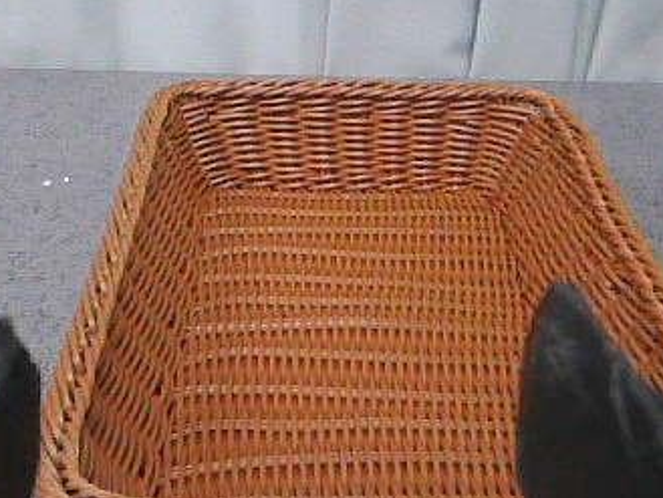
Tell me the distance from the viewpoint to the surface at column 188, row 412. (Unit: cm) The surface at column 188, row 412 appears at a camera distance of 42.6 cm.
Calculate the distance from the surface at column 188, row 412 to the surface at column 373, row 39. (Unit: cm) The distance from the surface at column 188, row 412 to the surface at column 373, row 39 is 38.3 cm.
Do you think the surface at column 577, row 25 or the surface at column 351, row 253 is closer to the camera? Between the surface at column 351, row 253 and the surface at column 577, row 25, the nearer to the camera turns out to be the surface at column 351, row 253.
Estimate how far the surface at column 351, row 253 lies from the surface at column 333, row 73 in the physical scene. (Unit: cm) As the crow flies, the surface at column 333, row 73 to the surface at column 351, row 253 is 23.9 cm.
